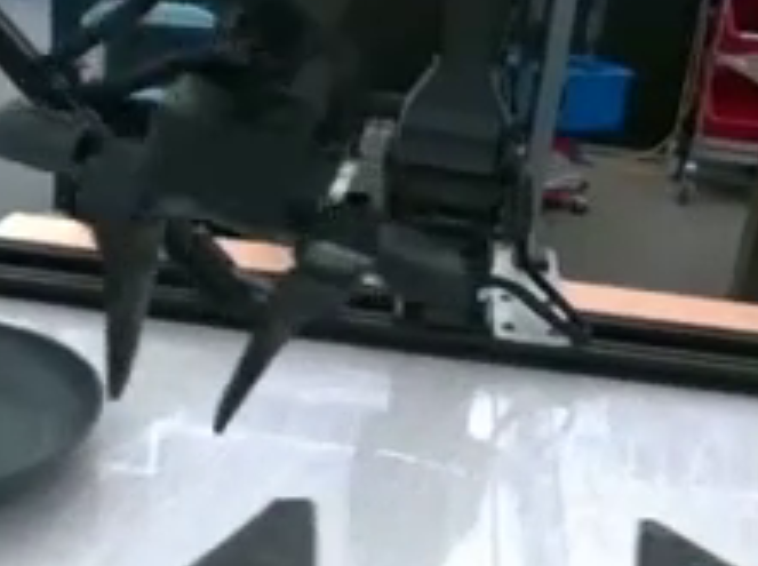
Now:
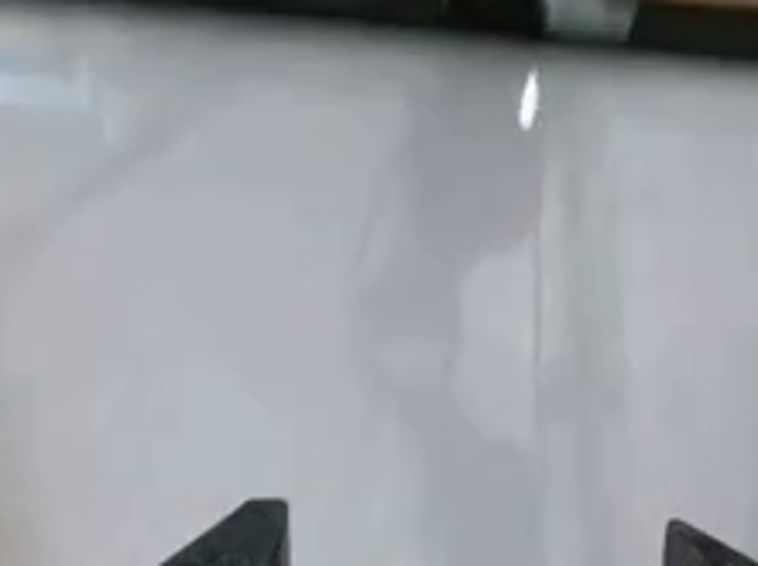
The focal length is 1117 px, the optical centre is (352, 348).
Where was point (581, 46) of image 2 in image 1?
[523, 365]
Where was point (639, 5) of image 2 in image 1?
[576, 329]
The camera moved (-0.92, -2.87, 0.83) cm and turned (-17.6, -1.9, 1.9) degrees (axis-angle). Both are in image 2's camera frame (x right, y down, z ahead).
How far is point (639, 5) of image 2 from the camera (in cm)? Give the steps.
Match in image 1: (576, 329)
Lens distortion: small
With the camera's turn undone = (576, 329) rotated by (17.6, 1.9, -1.9) degrees = (622, -38)
Disparity in y = -38 − 5 = -43 px
Pixels from centre = -38 − 348 = -386 px
Depth = (focal length × move down − pixels from centre × move ahead) ÷ disparity = (1117 × (-2.87) − (-386) × 0.83) ÷ (-43) = (-3205.79 − (-320.38)) ÷ (-43) = -2885.41 ÷ (-43) = 67.1 cm
